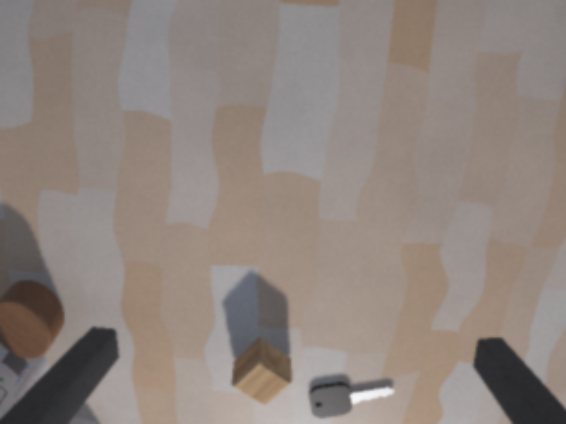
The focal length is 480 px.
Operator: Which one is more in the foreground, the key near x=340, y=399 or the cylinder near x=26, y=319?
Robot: Pretty sure it's the cylinder.
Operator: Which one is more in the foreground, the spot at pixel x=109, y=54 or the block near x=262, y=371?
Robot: Pretty sure it's the spot at pixel x=109, y=54.
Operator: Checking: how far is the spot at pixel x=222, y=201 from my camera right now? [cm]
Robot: Roughly 20.5 cm.
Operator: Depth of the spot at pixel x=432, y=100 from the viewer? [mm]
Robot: 192 mm, roughly.
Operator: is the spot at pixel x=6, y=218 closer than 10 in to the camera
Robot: Yes.
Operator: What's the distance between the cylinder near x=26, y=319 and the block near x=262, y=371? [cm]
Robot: Straight line: 11.5 cm.
